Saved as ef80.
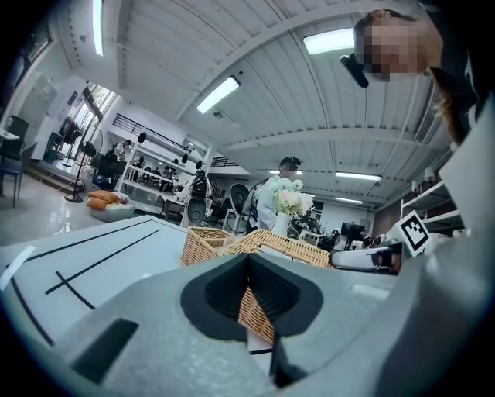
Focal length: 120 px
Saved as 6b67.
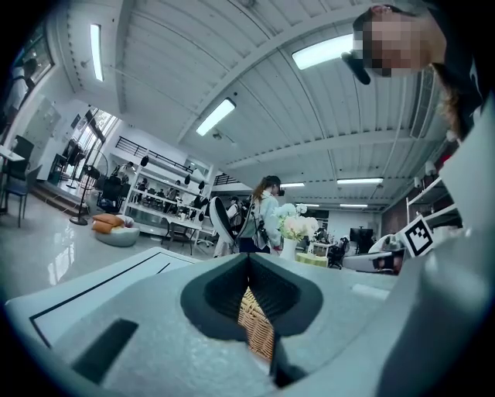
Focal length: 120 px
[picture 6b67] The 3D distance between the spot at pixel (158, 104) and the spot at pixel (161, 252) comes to 3.13 m.
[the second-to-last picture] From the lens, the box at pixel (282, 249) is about 0.22 m away.
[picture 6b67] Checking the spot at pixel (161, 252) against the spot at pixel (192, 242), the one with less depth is the spot at pixel (161, 252).
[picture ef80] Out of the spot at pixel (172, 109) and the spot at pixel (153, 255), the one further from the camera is the spot at pixel (172, 109).
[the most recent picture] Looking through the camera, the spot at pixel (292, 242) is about 0.43 m away.
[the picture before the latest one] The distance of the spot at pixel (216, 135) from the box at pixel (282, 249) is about 4.09 m.
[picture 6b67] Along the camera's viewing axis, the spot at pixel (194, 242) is 3.10 m out.
